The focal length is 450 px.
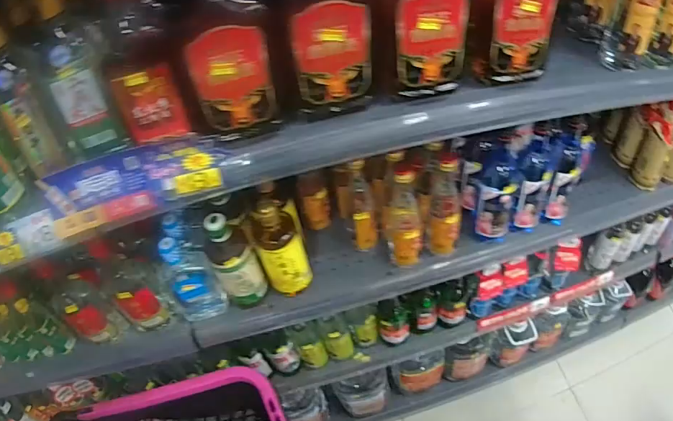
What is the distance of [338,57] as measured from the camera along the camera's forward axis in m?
0.449

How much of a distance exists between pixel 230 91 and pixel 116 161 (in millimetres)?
151

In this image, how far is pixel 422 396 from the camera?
4.084ft

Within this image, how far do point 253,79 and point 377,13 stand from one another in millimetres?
142

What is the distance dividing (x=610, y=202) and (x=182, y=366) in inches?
38.52

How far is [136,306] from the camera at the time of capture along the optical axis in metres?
0.649

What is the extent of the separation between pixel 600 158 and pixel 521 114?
50.5cm

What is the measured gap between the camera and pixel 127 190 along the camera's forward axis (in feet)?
1.540

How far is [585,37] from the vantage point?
60.0cm

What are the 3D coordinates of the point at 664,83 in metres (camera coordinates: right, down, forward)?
(0.523, -0.222, 0.558)

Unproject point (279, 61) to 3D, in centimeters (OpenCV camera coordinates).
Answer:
(-6.3, -15.3, 44.0)

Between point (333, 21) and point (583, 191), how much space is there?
28.07 inches

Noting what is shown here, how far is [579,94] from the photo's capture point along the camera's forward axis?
0.535 meters

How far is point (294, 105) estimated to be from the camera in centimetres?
48.2

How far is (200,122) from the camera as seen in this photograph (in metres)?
0.461

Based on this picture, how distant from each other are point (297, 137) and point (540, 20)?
1.041 feet

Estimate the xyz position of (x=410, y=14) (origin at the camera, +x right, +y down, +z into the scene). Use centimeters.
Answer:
(6.9, -20.4, 42.5)

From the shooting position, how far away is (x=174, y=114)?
17.90 inches
